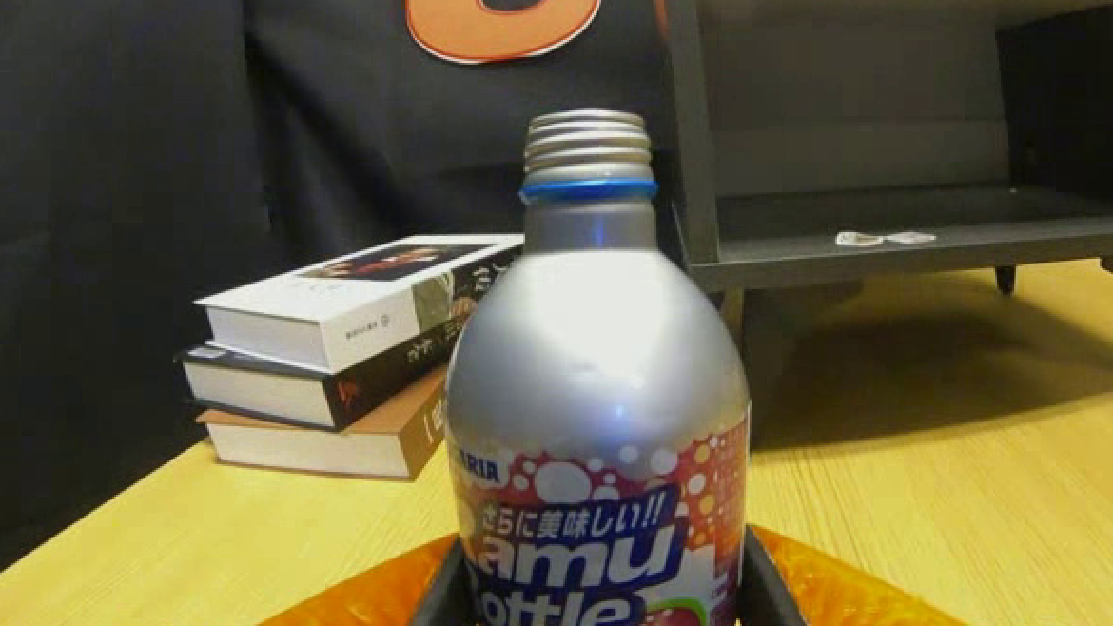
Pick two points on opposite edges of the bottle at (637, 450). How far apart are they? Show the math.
Physical span: about 5.1 cm
Opposite edges: (449, 450), (746, 450)
Span in pixels = 746 - 449 = 297 px
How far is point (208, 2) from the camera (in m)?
0.606
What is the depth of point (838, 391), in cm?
42.2
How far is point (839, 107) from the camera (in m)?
0.513
